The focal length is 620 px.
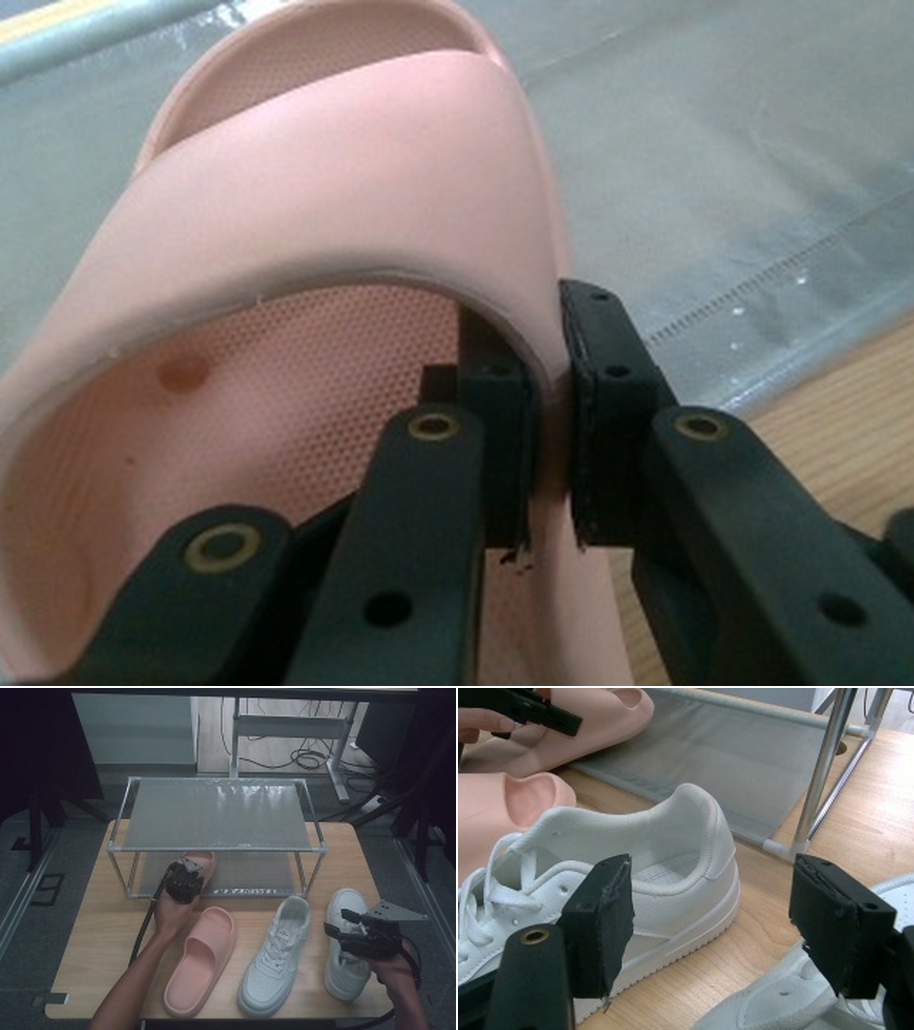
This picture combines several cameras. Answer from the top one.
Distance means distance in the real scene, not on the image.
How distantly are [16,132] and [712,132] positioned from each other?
245 millimetres

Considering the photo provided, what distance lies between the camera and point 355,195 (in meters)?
0.09

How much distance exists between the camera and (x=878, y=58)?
0.668 feet

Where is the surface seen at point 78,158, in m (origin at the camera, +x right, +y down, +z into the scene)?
(-0.131, -0.064, 0.222)

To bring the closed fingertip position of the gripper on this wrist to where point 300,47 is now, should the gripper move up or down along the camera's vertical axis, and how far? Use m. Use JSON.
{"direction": "up", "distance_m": 0.064}

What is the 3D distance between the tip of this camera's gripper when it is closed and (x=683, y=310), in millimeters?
78

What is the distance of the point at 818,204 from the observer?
0.582 ft

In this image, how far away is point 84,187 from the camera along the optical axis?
21.5cm

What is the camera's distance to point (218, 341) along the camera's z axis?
0.15m

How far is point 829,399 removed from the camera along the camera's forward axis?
0.494 ft

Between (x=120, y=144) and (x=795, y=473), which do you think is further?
(x=120, y=144)

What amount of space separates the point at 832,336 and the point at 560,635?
11.3 cm

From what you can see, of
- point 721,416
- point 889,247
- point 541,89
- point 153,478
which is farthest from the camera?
point 541,89

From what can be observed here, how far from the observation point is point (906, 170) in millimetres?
179

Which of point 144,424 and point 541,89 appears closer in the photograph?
point 144,424

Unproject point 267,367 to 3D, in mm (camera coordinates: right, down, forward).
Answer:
(-44, 6, 146)

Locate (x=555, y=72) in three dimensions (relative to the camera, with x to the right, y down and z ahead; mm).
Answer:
(35, -95, 217)

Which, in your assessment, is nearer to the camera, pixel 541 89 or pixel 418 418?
pixel 418 418

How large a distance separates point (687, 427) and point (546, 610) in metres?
0.04

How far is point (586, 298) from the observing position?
0.10m

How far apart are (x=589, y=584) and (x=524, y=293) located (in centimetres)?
5.0

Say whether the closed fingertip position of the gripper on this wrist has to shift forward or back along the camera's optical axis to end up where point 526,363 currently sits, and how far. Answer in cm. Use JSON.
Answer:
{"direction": "back", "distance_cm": 2.2}

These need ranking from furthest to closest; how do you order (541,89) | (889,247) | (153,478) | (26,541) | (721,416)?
(541,89) → (889,247) → (153,478) → (26,541) → (721,416)

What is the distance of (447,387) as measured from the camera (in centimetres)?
9.2

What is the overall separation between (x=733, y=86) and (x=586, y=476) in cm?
17.9

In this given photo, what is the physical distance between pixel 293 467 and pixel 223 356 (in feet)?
0.10

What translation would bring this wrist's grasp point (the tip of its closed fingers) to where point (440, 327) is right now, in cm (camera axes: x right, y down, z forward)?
(-1.5, 0.1, 3.1)
